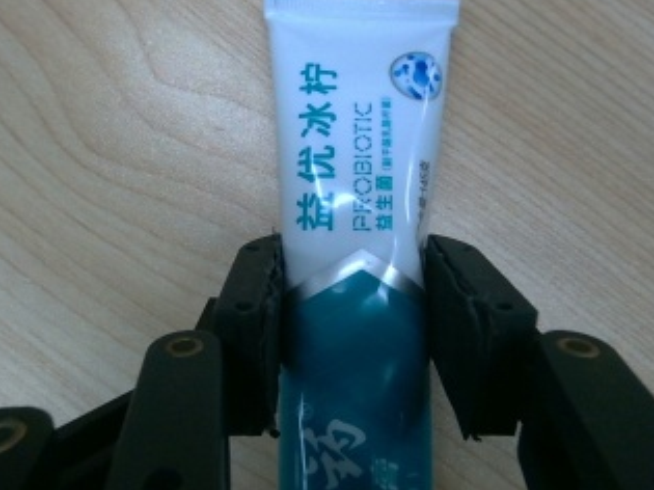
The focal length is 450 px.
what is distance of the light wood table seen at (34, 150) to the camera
0.11 meters

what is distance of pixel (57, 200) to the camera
0.11 meters

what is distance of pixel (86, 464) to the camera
0.06 meters

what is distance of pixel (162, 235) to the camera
0.11 meters

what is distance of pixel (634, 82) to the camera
0.12 meters

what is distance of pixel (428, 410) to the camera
0.08 meters

